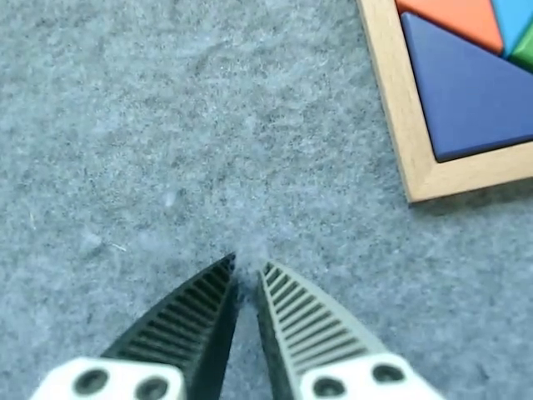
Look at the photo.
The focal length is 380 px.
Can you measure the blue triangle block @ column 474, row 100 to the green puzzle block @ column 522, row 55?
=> 0.7 inches
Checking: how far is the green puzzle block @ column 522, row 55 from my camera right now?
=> 4.3 inches
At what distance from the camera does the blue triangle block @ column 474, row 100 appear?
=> 4.5 inches
